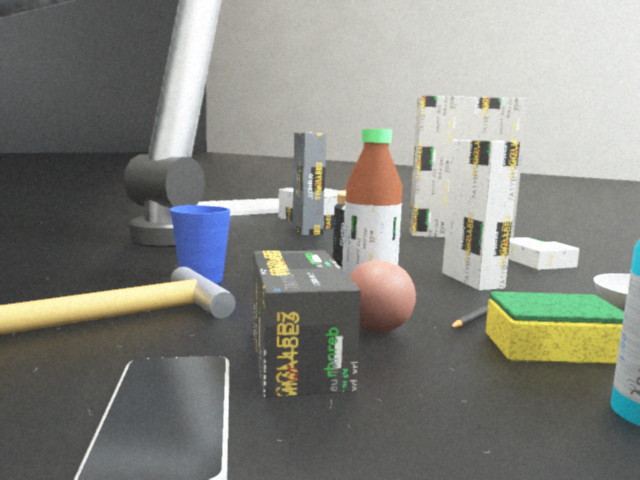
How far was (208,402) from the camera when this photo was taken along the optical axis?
33.6cm

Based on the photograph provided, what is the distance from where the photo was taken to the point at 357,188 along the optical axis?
1.725 ft

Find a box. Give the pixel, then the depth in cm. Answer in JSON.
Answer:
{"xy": [480, 212], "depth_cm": 62.7}

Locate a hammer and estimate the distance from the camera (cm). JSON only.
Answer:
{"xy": [118, 303], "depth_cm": 49.5}

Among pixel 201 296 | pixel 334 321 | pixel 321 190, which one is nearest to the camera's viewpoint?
pixel 334 321

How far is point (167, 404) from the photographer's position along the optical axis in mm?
332

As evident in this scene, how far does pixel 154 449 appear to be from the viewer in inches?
11.20

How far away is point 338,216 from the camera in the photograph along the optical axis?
726 millimetres

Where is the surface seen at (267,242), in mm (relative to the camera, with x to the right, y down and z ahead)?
(-88, 4, 876)

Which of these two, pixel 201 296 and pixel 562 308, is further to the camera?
pixel 201 296

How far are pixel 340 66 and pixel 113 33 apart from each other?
1712mm

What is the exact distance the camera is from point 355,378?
0.371 meters

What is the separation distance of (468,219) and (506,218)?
0.045 metres

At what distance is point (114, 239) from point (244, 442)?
637 millimetres

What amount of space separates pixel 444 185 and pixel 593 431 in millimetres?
662

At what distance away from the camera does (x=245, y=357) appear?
42.5 centimetres

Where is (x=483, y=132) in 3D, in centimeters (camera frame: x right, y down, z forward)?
(29.1, -19.1, 93.3)

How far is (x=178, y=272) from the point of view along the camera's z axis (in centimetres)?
58.3

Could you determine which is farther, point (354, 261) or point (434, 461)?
point (354, 261)
